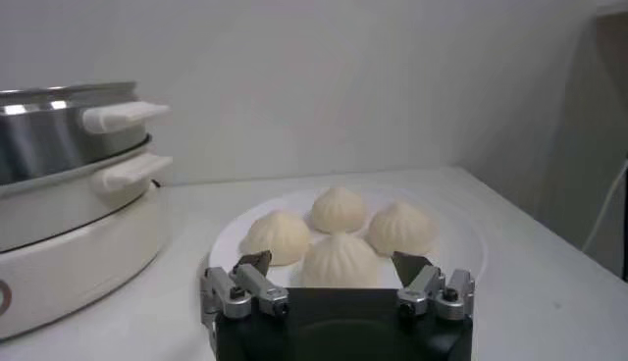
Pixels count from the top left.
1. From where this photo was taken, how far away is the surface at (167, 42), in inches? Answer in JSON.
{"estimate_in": 23.4}
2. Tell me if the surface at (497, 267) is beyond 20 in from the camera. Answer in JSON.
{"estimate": false}
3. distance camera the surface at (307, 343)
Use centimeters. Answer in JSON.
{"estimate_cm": 12.6}
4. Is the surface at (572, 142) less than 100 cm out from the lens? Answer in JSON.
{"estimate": true}
